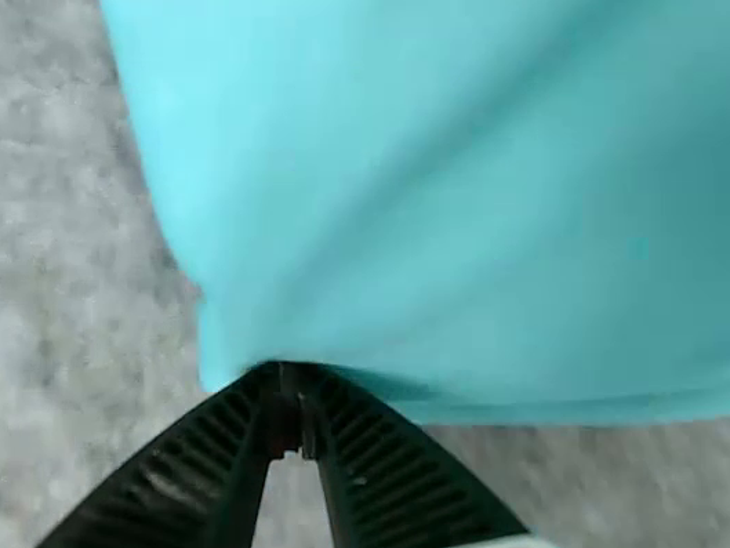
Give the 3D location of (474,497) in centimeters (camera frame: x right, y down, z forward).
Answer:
(1.5, 3.2, 9.1)

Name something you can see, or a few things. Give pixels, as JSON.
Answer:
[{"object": "teal shirt", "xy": [451, 173]}]

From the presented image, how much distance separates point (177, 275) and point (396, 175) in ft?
0.164

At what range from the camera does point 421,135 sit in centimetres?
11.7

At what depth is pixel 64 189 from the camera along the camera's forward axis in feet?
0.399

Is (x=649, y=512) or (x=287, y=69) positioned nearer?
(x=287, y=69)

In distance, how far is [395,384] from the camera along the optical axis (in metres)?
0.136

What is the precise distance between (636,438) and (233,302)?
10.4 cm

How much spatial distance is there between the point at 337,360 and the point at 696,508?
0.104 metres

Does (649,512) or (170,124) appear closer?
(170,124)

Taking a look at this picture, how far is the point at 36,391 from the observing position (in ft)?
0.439

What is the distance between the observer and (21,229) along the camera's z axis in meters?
0.122

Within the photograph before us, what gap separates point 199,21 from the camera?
0.357 feet

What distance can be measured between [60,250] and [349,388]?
6.5 centimetres

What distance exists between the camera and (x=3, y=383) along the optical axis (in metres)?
0.132

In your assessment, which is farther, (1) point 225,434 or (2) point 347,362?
(2) point 347,362

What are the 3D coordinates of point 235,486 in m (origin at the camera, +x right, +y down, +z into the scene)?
(-0.019, 0.032, 0.093)

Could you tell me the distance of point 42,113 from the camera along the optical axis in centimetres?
11.7
